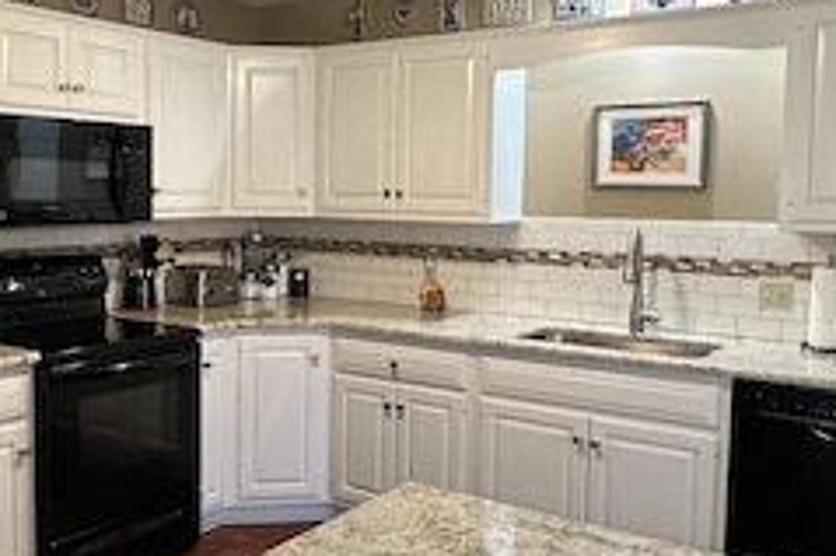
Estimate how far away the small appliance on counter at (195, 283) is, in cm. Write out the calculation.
Opposite edges: (163, 284), (238, 287)
Physical span ≈ 33.9 cm
Span in the image = sqrt((238 - 163)^2 + (287 - 284)^2) = 75 px
Focal length ≈ 910 px
Depth = focal length * physical span / span in the image = 910 * 33.9 / 75 = 411.3 cm
